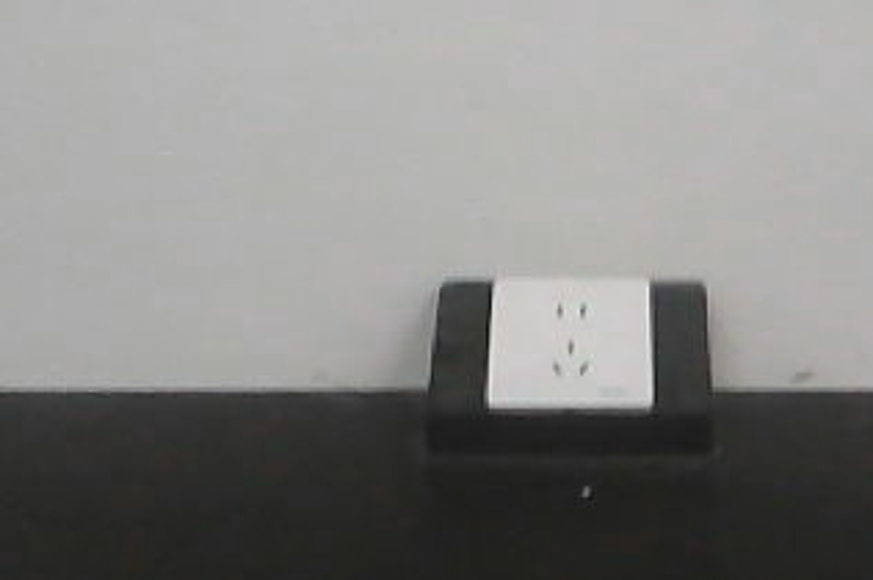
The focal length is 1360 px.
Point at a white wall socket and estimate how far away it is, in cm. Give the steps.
Location: (570, 341)
Edge pixels: (490, 343), (650, 343)
Size in the image = 650 - 490 = 160 px
True size ≈ 8.5 cm
Depth = focal length × true size / size in the image = 1360 × 8.5 / 160 = 72.2 cm
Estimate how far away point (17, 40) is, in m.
0.708
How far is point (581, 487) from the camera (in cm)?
67.4
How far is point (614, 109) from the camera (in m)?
0.727
